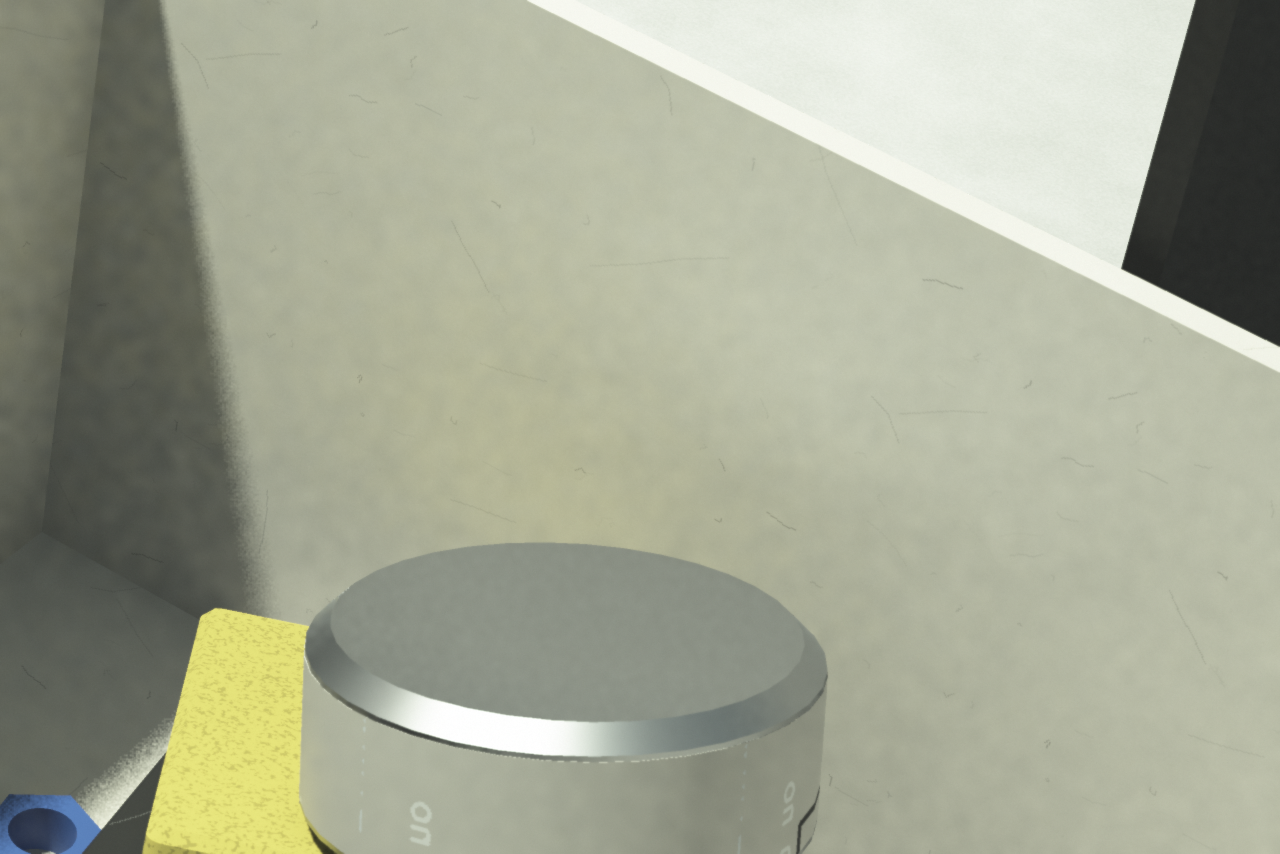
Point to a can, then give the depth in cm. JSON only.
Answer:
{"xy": [560, 708], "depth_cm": 80.0}

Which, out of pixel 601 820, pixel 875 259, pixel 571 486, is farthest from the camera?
pixel 571 486

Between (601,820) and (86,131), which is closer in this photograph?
(601,820)

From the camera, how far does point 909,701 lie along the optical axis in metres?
0.896

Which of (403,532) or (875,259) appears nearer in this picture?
(875,259)

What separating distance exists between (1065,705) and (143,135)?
199mm

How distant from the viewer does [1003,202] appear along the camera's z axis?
1144 millimetres

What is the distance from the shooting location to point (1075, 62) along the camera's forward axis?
1.193m

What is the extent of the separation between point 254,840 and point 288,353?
0.136m

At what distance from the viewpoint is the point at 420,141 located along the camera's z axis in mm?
896

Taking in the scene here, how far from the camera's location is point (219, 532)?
0.970 m

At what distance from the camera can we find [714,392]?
0.886 metres

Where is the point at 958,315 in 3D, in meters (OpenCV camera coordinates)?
(0.053, -0.018, 0.849)

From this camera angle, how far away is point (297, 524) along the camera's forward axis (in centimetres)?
95.8

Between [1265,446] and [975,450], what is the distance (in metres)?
0.056

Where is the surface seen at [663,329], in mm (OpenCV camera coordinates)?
(4, -17, 886)

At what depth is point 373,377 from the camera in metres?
0.929

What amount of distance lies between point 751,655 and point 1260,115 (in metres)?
0.120
